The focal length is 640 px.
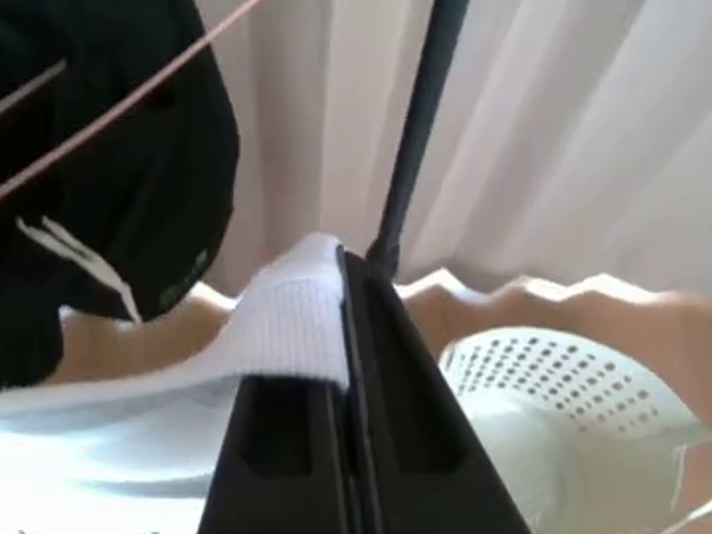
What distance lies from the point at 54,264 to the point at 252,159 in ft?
2.077

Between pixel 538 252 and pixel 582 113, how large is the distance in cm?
43.8

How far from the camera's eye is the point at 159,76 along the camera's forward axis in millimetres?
565

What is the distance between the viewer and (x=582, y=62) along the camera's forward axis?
1.002 meters

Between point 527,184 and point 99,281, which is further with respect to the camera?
point 527,184

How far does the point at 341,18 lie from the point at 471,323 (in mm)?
861

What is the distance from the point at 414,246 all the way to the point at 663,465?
0.616 metres

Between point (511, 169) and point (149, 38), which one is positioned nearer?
point (149, 38)

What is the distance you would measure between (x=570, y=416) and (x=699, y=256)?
45.2 centimetres

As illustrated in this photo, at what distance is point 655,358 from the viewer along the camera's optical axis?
1.579m

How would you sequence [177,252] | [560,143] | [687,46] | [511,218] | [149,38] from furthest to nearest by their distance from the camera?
1. [511,218]
2. [560,143]
3. [687,46]
4. [177,252]
5. [149,38]

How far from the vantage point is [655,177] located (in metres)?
1.239

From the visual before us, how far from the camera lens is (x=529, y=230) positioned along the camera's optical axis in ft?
4.544

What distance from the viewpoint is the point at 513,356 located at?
1300 millimetres

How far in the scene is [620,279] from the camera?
62.08 inches

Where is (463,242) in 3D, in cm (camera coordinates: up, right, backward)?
(5.1, 22.6, -142.3)

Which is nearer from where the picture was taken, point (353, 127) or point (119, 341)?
point (353, 127)

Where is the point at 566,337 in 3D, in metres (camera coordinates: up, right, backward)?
(-0.131, 0.381, -1.226)

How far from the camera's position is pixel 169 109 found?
60.4 cm

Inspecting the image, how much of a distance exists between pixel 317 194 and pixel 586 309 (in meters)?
0.788

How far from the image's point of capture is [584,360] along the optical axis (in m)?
1.273

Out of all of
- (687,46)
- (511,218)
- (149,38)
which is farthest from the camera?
(511,218)

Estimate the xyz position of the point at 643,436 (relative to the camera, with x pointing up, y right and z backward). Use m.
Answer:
(-0.317, 0.532, -1.250)
